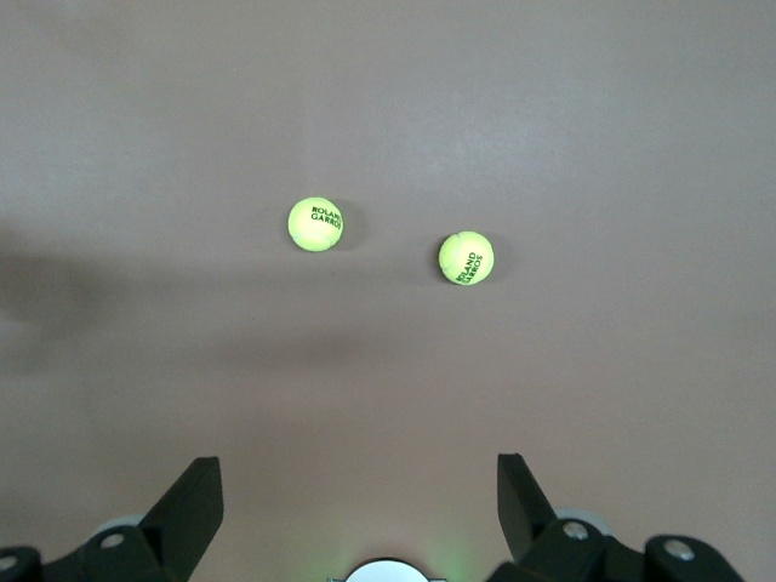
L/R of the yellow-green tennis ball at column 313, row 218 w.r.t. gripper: left
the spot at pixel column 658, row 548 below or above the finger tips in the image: below
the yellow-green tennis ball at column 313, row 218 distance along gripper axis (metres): 0.42
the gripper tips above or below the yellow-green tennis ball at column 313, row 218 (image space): below
